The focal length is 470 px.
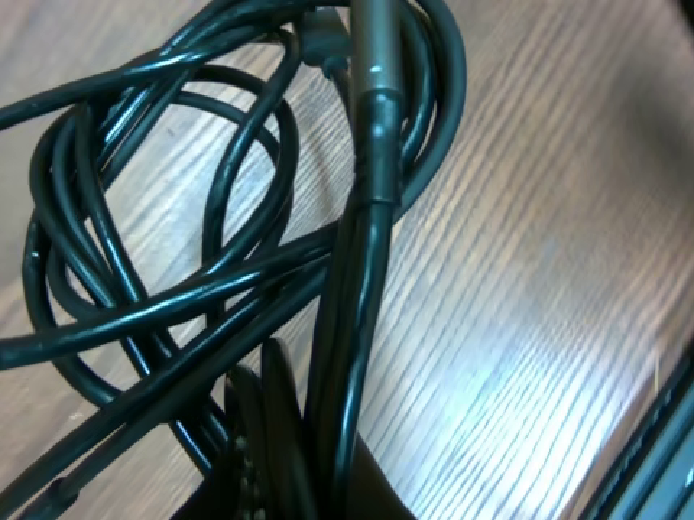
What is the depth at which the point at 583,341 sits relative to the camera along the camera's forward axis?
0.310 meters

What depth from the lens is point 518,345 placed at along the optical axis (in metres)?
0.304

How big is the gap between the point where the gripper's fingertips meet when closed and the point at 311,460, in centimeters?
2.4

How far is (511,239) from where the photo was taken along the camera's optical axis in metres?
0.309

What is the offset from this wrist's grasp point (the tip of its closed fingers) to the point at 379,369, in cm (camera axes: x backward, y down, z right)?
(-19.8, 3.3, 2.8)

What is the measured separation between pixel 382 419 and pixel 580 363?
0.131 metres

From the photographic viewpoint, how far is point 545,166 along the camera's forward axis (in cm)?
31.6

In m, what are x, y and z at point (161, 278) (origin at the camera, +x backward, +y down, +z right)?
(-0.280, 0.011, -0.114)

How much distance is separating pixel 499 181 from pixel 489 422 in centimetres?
15.3

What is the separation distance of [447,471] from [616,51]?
0.298m

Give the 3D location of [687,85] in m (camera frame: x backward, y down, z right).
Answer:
(-0.333, -0.117, 0.228)

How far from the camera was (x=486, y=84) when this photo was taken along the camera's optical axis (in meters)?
0.316

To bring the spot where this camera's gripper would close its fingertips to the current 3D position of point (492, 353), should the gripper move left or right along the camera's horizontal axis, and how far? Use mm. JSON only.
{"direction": "right", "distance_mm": 99}

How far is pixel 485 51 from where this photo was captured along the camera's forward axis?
317 millimetres

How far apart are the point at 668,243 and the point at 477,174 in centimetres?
13.4

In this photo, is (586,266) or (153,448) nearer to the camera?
(153,448)

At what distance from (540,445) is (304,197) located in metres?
0.214

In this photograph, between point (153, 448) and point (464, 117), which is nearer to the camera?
point (153, 448)

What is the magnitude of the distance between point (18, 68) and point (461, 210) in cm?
29.6

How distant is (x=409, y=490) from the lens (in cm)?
28.9

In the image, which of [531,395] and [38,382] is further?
[531,395]

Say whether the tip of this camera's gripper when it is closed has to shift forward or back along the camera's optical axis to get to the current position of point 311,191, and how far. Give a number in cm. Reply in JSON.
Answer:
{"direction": "forward", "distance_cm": 20.1}

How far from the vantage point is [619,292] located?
316 mm

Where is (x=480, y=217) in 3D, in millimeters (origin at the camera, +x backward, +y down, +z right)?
(-308, -27, 85)

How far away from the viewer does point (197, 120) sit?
290 millimetres
